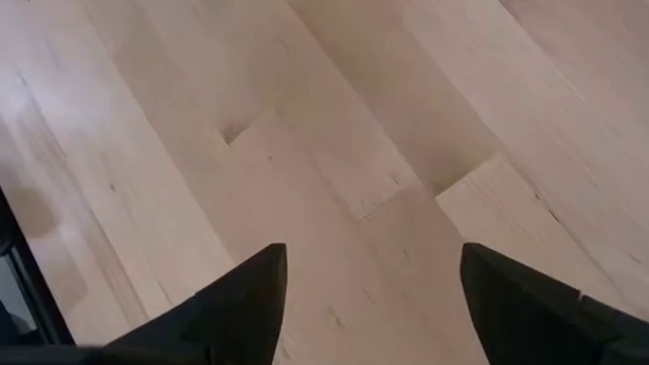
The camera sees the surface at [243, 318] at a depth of 3 inches.
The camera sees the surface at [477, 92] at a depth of 9 inches.
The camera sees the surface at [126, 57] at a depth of 13 inches.
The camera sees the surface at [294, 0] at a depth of 10 inches.
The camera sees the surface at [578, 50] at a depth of 8 inches.
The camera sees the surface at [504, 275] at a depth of 3 inches.
